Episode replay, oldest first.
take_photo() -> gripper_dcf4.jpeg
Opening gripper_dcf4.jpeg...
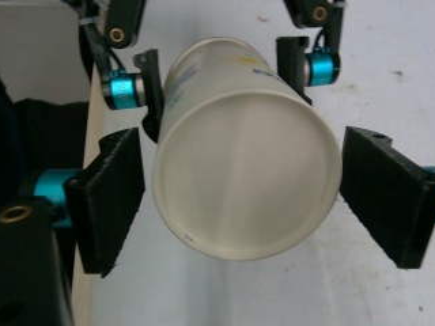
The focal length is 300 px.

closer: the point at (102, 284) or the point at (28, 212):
the point at (28, 212)
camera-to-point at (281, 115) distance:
0.07 m
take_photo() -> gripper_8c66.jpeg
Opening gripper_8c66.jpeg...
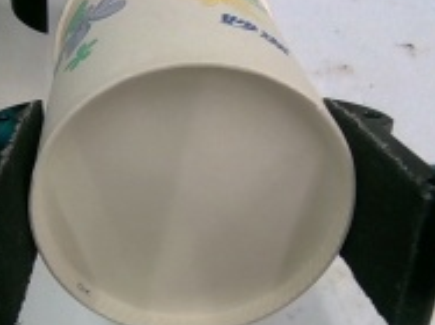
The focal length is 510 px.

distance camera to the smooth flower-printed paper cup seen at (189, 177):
0.08 m
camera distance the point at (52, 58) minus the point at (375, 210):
0.21 m
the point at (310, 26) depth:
0.34 m
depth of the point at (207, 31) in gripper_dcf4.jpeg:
0.28 m
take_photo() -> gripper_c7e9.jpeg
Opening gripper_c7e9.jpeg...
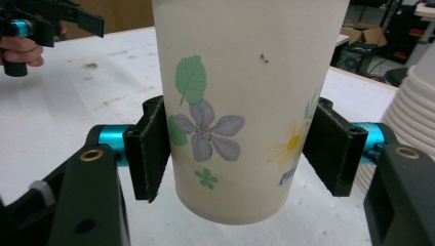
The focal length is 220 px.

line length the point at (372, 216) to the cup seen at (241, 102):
0.05 m
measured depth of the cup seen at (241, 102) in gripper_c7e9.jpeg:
0.06 m
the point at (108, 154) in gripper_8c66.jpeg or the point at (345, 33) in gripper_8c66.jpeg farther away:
the point at (345, 33) in gripper_8c66.jpeg
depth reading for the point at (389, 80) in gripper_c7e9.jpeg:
0.93 m
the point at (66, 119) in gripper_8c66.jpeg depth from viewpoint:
0.08 m
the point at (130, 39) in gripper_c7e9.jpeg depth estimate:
0.53 m
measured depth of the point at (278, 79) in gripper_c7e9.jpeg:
0.06 m
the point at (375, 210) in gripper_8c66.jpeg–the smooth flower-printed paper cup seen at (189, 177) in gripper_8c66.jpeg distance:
0.03 m
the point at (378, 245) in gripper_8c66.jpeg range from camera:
0.09 m
